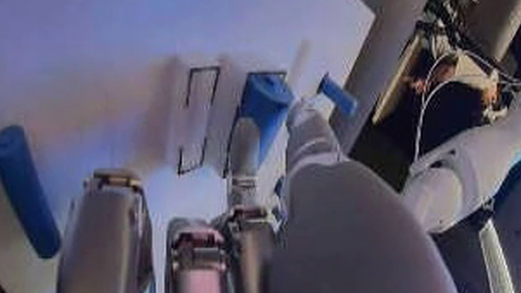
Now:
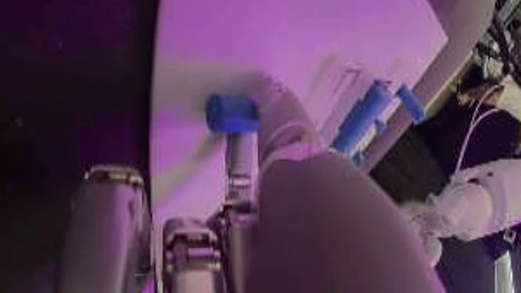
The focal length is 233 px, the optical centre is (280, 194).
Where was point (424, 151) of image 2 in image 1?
[385, 147]
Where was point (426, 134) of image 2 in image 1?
[391, 131]
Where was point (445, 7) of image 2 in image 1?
out of view
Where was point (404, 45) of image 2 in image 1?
[304, 25]
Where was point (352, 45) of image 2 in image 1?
[204, 38]
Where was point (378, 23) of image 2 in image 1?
out of view
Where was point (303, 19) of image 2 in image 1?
[93, 27]
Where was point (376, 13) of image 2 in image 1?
out of view
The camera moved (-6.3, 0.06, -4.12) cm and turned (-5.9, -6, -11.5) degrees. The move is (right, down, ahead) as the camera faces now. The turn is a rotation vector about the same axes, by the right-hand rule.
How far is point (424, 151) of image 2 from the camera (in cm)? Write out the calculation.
In image 1: (385, 147)
Lens distortion: too large to triangulate
Depth by eye ≈ 212.9 cm
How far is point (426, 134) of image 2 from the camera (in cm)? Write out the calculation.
In image 1: (391, 131)
Lens distortion: too large to triangulate
Depth by eye ≈ 213.6 cm
